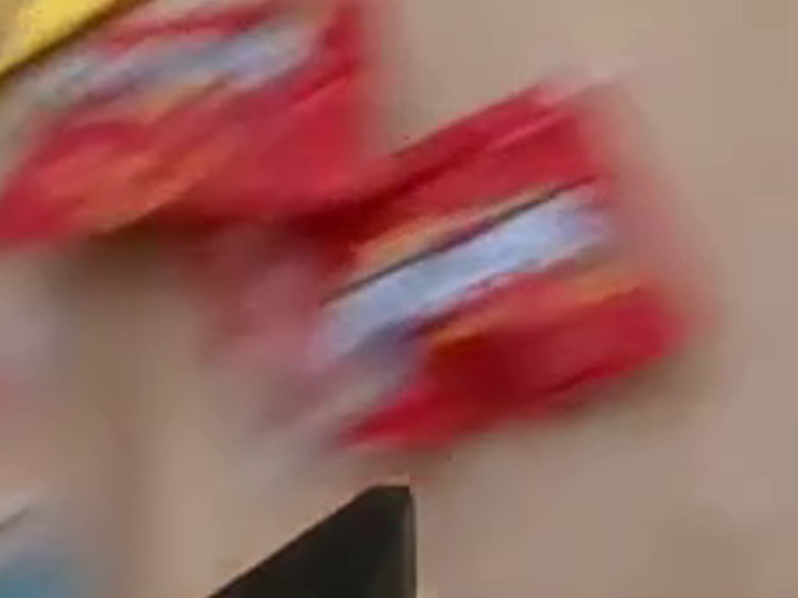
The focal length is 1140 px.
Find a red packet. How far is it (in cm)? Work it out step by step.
Pixel: (208, 106)
Edges: (28, 134), (373, 96)
Size in the image = sqrt((373 - 28)^2 + (134 - 96)^2) = 347 px
True size: about 7.0 cm
Depth = focal length * true size / size in the image = 1140 * 7.0 / 347 = 23.0 cm
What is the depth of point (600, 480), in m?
0.211
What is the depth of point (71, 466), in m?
0.221
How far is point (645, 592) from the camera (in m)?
0.205
